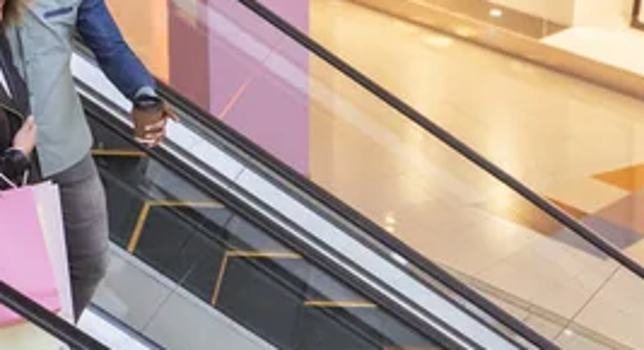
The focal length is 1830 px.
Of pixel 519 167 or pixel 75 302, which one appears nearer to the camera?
pixel 75 302

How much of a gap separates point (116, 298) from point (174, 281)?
1.41ft

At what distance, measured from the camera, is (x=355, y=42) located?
1568cm

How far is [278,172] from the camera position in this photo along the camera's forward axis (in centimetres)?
728

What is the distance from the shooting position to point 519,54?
1560cm

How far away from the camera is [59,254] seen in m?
5.12

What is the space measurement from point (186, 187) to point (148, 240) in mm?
385

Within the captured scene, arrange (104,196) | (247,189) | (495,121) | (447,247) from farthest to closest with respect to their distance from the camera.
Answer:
1. (495,121)
2. (447,247)
3. (247,189)
4. (104,196)

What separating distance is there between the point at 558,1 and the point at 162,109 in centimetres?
1019

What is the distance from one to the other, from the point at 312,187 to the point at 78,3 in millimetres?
1911

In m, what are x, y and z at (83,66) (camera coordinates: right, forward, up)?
(-0.98, 7.47, 0.44)

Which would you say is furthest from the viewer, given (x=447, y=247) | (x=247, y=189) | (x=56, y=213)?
(x=447, y=247)

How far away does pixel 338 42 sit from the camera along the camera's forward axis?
1566 centimetres

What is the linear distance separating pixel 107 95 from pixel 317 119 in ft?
9.40

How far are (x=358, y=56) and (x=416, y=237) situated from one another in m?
3.64

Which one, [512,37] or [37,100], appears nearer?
[37,100]

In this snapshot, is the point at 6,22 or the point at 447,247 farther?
the point at 447,247

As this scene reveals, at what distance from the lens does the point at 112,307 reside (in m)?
6.15

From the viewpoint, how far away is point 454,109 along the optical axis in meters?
14.2

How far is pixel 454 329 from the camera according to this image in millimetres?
7474

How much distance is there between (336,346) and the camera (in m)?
7.05

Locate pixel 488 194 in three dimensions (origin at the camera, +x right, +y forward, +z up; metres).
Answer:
(1.11, 12.21, -0.13)

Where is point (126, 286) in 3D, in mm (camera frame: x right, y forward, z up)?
(-666, 6258, -378)
